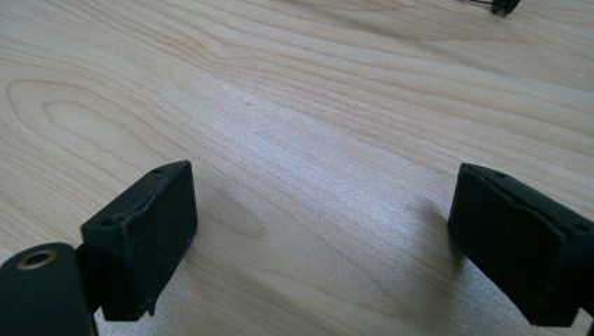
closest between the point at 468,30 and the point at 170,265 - The point at 170,265
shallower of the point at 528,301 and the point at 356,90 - The point at 528,301
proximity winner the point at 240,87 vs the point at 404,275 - The point at 404,275
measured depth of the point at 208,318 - 9 cm
